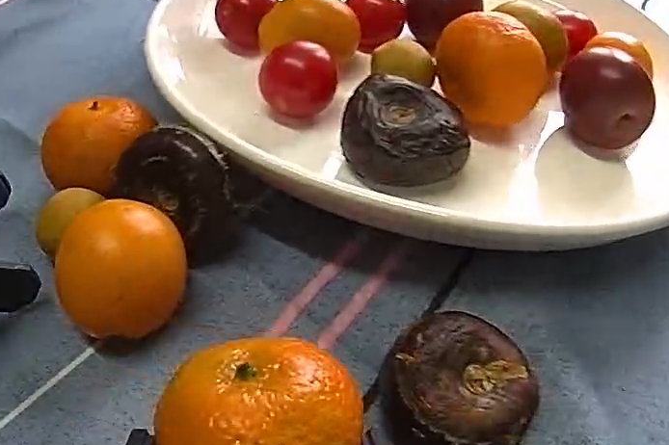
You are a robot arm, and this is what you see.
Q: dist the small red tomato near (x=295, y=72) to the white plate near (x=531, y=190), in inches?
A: approx. 3.8 inches
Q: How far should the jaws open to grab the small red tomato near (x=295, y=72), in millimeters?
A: approx. 29 millimeters
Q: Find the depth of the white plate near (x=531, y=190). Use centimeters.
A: approx. 19.5 centimeters
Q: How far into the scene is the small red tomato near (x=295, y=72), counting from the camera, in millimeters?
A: approx. 206 millimeters
